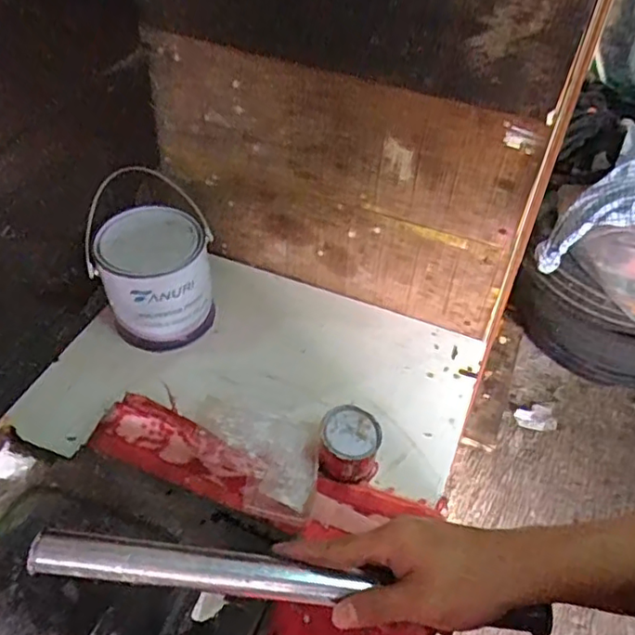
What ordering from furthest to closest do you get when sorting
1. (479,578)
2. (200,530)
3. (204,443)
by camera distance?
(204,443) → (200,530) → (479,578)

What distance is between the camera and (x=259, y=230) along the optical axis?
37.20 inches

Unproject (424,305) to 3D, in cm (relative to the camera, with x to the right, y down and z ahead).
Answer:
(16.1, -1.7, 90.4)

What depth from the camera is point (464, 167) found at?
72.8cm

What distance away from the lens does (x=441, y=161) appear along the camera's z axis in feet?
2.419

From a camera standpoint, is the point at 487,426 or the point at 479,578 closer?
the point at 479,578

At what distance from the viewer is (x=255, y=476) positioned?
69.7 cm

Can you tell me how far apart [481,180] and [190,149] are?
42.6 centimetres

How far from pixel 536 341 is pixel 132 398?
4.201 feet

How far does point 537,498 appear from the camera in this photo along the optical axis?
4.771 ft

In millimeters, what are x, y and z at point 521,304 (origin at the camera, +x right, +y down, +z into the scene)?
(563, -35, 1663)

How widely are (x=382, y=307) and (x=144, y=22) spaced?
517mm

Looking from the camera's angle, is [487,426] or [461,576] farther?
[487,426]

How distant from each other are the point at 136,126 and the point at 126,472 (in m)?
0.505

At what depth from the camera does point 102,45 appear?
2.647ft

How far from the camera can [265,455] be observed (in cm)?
72.6

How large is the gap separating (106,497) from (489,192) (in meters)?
0.565

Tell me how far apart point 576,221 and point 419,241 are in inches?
31.22

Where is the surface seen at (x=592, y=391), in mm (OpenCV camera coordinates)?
(762, 204, 1667)

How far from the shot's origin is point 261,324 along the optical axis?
90.8 centimetres

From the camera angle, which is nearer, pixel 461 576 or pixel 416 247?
pixel 461 576

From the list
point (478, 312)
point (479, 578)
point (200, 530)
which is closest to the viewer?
point (479, 578)

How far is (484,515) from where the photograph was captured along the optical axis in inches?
55.66
